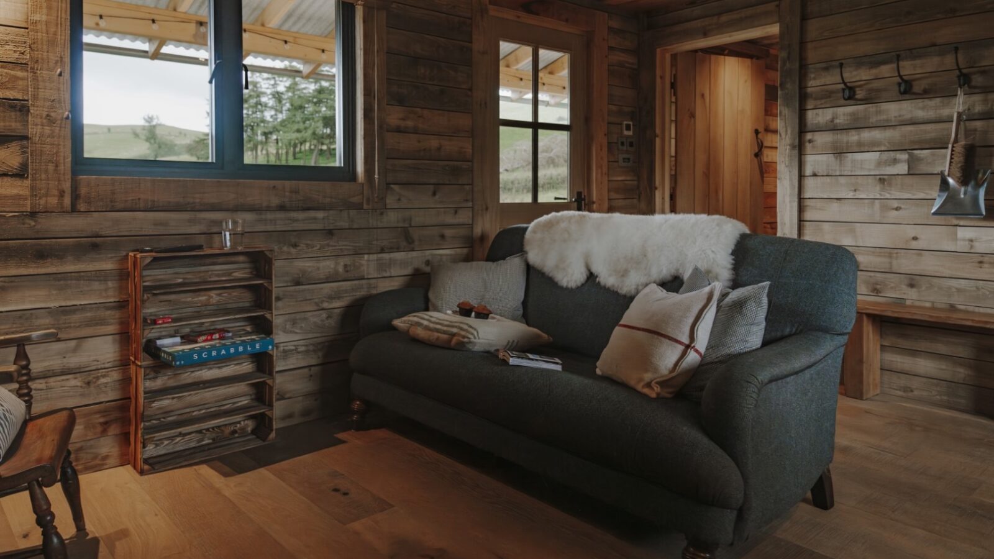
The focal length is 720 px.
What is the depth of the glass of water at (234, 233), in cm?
298.2
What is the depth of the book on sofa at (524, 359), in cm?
260.9
